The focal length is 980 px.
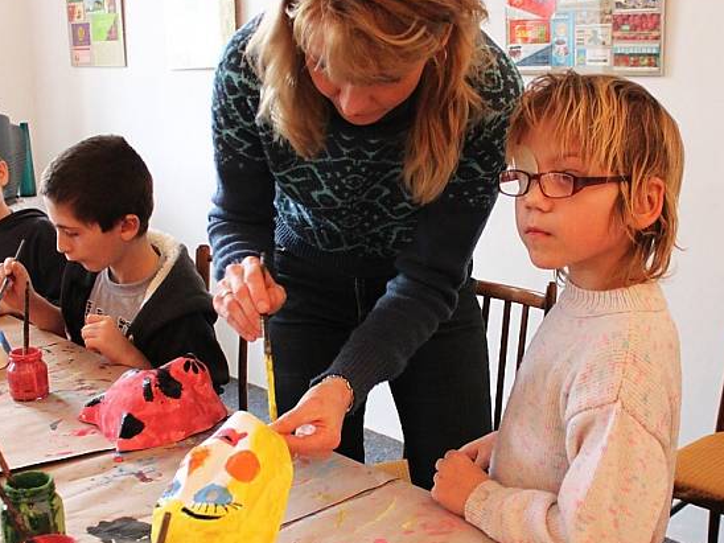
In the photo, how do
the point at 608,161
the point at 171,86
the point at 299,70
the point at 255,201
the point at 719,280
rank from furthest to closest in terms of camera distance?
1. the point at 171,86
2. the point at 719,280
3. the point at 255,201
4. the point at 299,70
5. the point at 608,161

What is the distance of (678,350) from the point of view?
3.71ft

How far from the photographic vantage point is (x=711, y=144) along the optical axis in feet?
7.98

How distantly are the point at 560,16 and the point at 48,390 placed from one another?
66.4 inches

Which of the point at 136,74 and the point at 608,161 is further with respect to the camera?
the point at 136,74

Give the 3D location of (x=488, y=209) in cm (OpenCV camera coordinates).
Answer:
(19, -9, 151)

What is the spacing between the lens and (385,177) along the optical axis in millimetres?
1505

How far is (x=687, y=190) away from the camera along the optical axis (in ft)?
8.17

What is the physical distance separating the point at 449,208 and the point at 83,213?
0.79 metres

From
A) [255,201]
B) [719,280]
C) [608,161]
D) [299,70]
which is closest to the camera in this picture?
[608,161]

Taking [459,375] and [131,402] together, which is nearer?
[131,402]

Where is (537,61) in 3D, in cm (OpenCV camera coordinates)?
(47, -57, 272)

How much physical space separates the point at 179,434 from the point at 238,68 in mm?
551

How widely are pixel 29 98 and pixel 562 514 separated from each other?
168 inches

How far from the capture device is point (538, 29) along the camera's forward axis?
2685 mm

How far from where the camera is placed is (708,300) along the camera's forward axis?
2.49 metres

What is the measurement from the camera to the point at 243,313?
1335 mm

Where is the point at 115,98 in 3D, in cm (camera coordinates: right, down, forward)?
(-109, -77, 432)

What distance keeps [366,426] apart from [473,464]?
2.24 metres

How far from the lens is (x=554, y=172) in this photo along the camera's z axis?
45.7 inches

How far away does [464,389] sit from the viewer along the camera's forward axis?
1669 mm

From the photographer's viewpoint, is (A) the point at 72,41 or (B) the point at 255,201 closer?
(B) the point at 255,201

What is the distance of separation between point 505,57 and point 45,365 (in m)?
0.91
